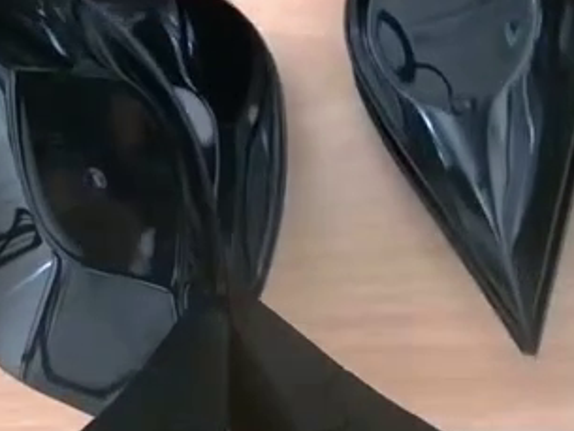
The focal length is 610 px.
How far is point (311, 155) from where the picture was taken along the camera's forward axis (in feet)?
0.542

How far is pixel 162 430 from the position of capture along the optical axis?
0.193ft

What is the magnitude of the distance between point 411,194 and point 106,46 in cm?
8.5

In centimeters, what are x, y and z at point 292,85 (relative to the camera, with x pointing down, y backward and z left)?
(-3.5, -16.5, -0.1)

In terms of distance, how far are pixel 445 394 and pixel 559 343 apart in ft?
0.094

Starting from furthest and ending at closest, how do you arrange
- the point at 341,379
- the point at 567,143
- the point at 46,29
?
the point at 567,143 > the point at 46,29 > the point at 341,379

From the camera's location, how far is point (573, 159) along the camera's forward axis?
138mm

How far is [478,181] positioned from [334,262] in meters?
0.043

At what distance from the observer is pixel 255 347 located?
83mm

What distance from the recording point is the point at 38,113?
0.390 ft

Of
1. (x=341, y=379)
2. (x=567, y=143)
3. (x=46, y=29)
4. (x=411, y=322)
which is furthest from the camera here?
(x=411, y=322)

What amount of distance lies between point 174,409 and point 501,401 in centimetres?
11.6

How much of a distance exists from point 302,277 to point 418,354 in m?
0.034

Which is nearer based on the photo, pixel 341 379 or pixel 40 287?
pixel 341 379

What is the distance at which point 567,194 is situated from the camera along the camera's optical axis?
137mm

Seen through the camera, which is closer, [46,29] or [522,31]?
[46,29]

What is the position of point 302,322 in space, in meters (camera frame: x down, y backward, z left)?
(0.028, -0.164, -0.003)

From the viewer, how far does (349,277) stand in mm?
164

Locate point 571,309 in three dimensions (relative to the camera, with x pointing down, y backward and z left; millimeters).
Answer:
(22, -158, -65)

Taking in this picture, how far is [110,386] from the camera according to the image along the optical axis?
12.1cm

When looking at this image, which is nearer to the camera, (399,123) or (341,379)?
(341,379)

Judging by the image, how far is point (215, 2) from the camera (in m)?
0.145

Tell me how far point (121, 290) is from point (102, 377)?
1.9cm
